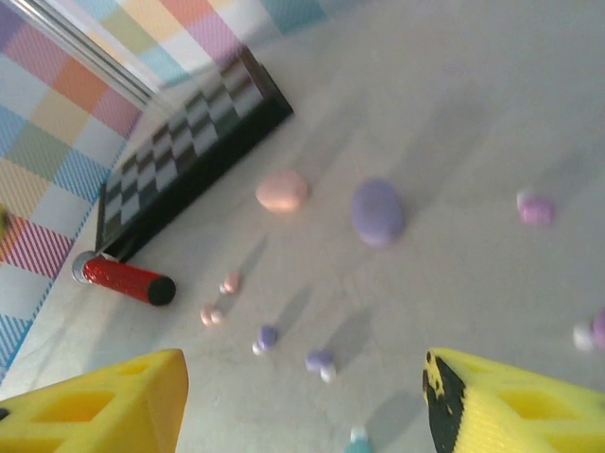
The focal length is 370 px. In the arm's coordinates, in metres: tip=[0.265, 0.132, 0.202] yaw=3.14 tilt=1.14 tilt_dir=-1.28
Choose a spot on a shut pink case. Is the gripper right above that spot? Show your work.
Shut pink case: pixel (283, 190)
Spot straight below the gripper: (472, 432)
Offset right in the image ≈ -0.126 m
Offset up in the image ≈ 0.233 m
Image right, in the arm's axes = (cos(yaw), sin(yaw)) = (cos(3.14), sin(3.14)) = (-1.000, 0.002)
Image up, in the arm's axes = (-sin(yaw), cos(yaw)) = (-0.002, -1.000)
Move = offset right · image right + offset up · image up = -0.126 · (-1.000, 0.002) + 0.233 · (-0.002, -1.000) = (0.126, -0.233) m
Goal = tip + move = (0.265, 0.132) + (0.126, -0.233) = (0.391, -0.101) m
Distance to move = √(0.126² + (-0.233)²) = 0.265 m
Lined up (within 0.02 m)? 0.265 ≥ 0.02, so no
